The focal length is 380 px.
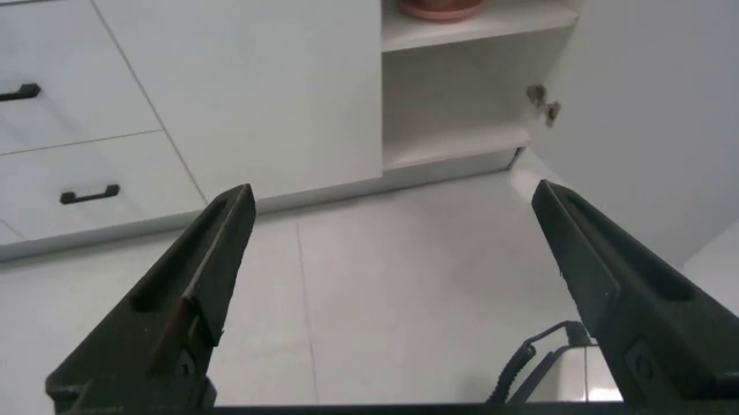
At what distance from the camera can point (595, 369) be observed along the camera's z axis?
43.1cm

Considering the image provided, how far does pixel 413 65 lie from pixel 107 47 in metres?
0.755

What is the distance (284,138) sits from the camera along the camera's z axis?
2.272ft

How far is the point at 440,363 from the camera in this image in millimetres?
680

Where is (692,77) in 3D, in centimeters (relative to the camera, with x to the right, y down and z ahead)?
(44.3, -18.7, 51.2)

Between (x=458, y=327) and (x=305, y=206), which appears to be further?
(x=305, y=206)

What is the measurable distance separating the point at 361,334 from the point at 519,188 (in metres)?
0.530

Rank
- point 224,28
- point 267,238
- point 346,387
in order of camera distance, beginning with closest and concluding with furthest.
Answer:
point 224,28 < point 346,387 < point 267,238

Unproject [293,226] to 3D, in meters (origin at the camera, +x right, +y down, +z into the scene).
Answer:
(-0.174, 0.030, 0.878)

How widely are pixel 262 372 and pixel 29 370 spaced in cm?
43.7

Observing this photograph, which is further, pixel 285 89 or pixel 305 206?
pixel 305 206

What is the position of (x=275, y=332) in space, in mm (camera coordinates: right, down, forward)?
(-179, 227, 722)

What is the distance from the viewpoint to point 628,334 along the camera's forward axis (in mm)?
84

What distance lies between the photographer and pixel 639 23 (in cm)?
55.6

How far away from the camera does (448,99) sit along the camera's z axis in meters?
0.960

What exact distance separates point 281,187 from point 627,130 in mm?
639

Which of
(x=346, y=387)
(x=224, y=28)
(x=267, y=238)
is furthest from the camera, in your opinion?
(x=267, y=238)

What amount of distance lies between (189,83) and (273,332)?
46.1 centimetres

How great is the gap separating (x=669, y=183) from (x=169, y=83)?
0.789 metres

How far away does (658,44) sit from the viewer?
539 mm

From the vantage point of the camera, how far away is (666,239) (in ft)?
2.033

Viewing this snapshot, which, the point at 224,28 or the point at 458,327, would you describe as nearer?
the point at 224,28

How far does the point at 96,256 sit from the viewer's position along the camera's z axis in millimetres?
844
